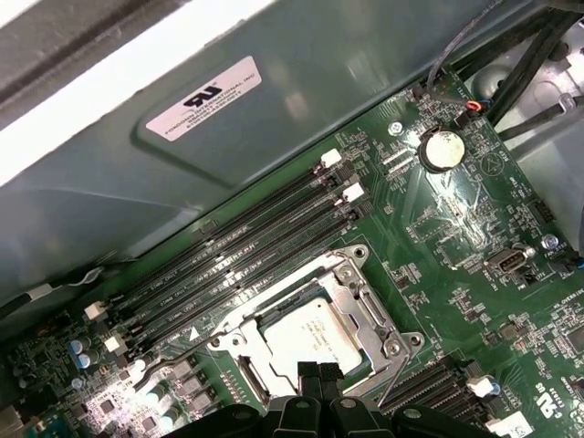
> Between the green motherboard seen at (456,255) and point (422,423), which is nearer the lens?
point (422,423)
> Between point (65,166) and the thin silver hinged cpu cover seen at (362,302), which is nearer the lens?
point (65,166)
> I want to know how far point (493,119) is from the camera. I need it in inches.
7.9 in
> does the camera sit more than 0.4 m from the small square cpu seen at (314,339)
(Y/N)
N
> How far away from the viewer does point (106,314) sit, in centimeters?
19.4 cm
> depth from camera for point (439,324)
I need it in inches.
7.6 in
